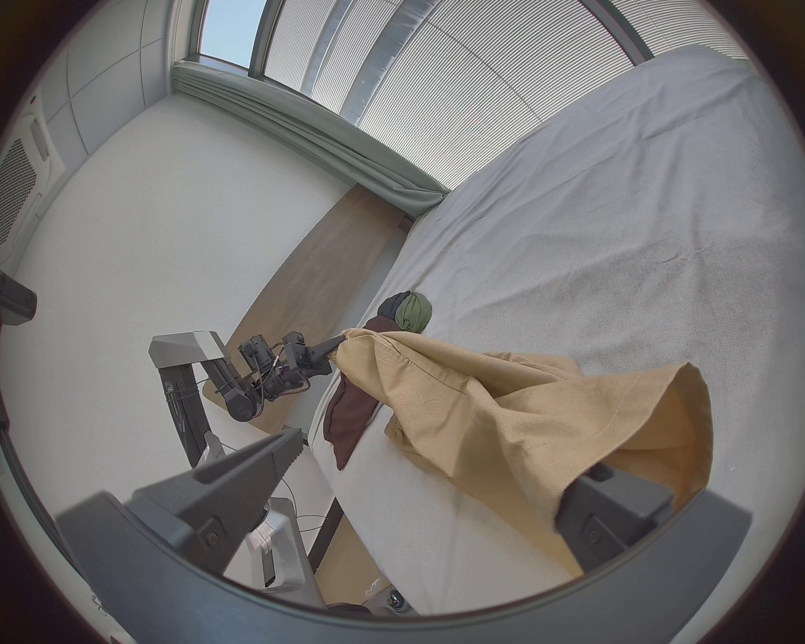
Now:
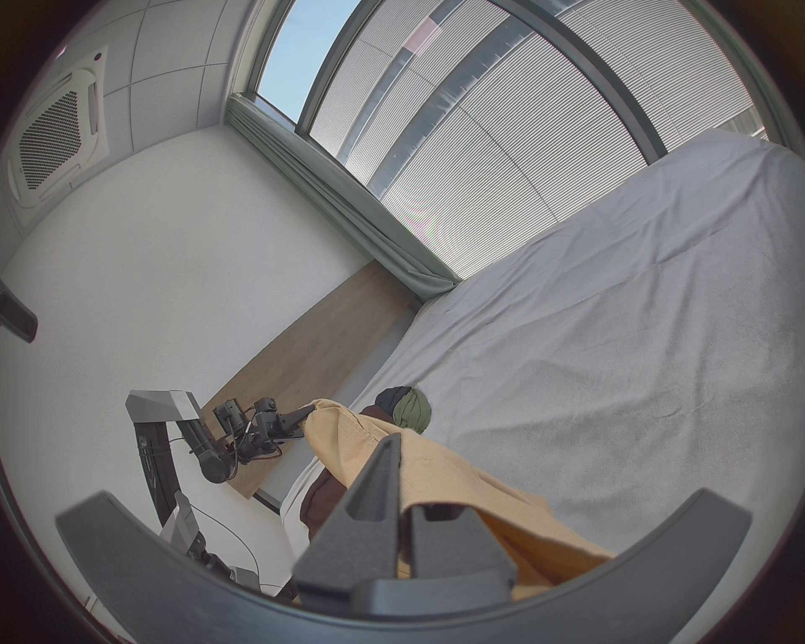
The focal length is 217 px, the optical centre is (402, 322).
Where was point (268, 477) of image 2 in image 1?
[293, 409]
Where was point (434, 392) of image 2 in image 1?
[433, 290]
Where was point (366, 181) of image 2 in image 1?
[337, 109]
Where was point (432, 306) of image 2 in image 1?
[423, 220]
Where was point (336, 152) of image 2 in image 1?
[299, 86]
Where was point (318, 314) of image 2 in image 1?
[308, 247]
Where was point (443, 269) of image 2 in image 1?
[430, 182]
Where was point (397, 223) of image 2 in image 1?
[374, 140]
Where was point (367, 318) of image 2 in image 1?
[359, 243]
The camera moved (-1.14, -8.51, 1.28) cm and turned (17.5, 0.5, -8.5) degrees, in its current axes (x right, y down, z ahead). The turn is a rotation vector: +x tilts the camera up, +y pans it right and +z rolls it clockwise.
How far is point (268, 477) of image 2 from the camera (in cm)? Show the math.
In image 1: (293, 409)
Lens distortion: too large to triangulate
Depth by eye ~ 70.7 cm
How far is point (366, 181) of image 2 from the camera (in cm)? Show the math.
In image 1: (337, 109)
Lens distortion: too large to triangulate
Depth by eye ~ 124.7 cm
